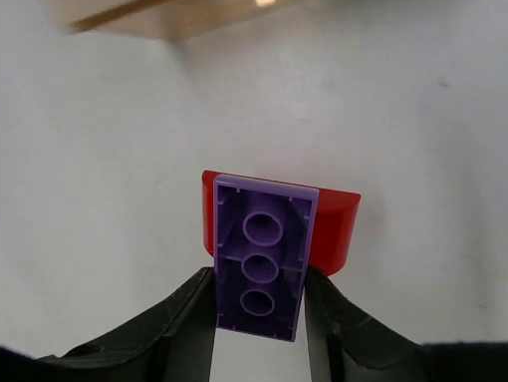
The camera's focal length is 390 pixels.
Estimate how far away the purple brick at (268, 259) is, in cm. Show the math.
Physical size: about 3.0 cm
Opposite edges: (214, 251), (307, 265)
Size in pixels = sqrt((307 - 214)^2 + (265 - 251)^2) = 94 px
Depth = focal length * physical size / size in pixels = 390 * 3.0 / 94 = 12.4 cm
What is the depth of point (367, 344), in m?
0.076
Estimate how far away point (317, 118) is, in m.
0.181
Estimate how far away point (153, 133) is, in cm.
20.1
